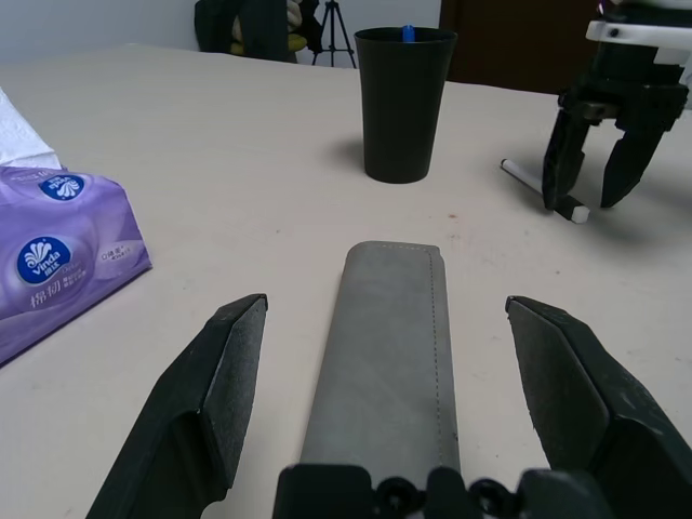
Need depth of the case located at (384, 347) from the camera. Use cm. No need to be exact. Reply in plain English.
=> The camera sees the case located at (384, 347) at a depth of 19 cm.
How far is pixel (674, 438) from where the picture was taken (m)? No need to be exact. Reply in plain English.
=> The camera sees pixel (674, 438) at a depth of 0.07 m.
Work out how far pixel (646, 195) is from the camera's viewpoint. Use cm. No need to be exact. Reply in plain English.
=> From the lens, pixel (646, 195) is about 36 cm away.
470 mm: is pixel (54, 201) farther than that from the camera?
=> No.
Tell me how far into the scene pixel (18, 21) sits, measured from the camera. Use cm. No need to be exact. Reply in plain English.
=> In this image, the depth of pixel (18, 21) is roughly 114 cm.
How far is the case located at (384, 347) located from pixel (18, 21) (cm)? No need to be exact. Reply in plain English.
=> The direct distance between the case located at (384, 347) and pixel (18, 21) works out to 148 cm.
